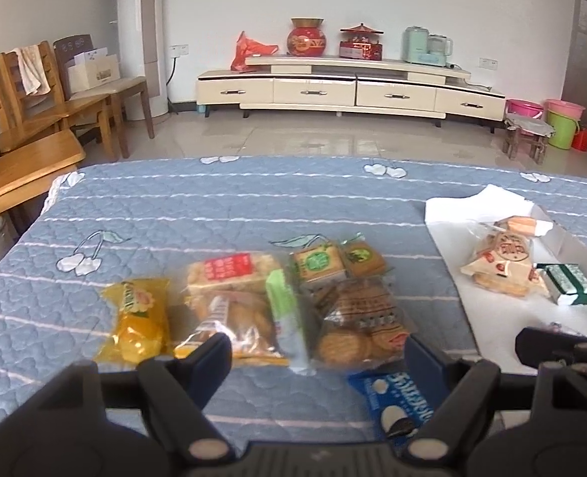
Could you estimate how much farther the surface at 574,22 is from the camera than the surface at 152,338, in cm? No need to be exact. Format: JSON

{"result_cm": 180}

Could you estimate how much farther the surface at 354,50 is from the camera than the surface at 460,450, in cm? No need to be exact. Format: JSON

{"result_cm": 235}

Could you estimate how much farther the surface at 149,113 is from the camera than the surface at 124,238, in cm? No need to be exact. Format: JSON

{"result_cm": 186}

